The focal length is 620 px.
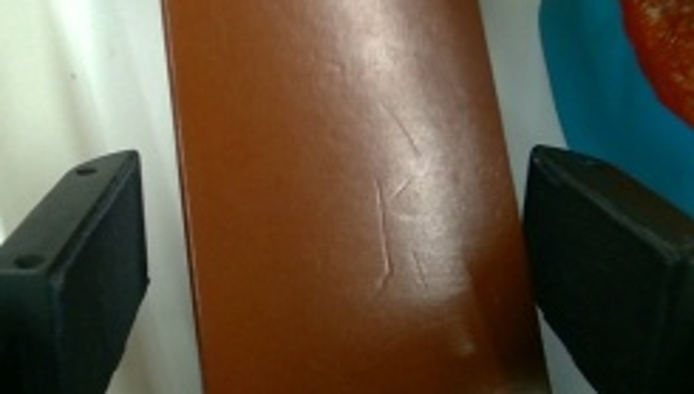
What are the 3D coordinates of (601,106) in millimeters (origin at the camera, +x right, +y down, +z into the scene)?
(57, -21, 144)

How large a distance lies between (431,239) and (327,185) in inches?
0.61

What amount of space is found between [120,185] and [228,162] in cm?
1.6

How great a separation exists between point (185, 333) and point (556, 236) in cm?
8.0

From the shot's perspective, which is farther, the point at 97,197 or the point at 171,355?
the point at 171,355

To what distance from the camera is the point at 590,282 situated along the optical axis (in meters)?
0.084

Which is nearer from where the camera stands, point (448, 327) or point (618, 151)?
point (448, 327)

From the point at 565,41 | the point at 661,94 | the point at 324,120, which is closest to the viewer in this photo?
the point at 324,120

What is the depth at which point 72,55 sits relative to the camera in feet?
0.426

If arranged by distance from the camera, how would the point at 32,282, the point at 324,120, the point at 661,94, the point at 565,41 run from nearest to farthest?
the point at 32,282
the point at 324,120
the point at 661,94
the point at 565,41

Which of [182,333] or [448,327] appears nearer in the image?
[448,327]

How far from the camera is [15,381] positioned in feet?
0.209

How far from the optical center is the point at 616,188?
8.5cm

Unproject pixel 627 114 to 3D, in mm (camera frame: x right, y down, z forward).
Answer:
(59, -18, 137)

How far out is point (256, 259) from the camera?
0.259 feet

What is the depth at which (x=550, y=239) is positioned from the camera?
9.2cm

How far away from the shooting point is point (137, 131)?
133 mm

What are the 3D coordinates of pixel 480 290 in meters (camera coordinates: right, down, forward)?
(0.017, 0.012, 0.084)

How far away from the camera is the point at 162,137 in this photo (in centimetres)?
13.4

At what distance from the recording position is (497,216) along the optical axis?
86 mm

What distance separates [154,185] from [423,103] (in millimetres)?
72

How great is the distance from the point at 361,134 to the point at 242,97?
17 millimetres
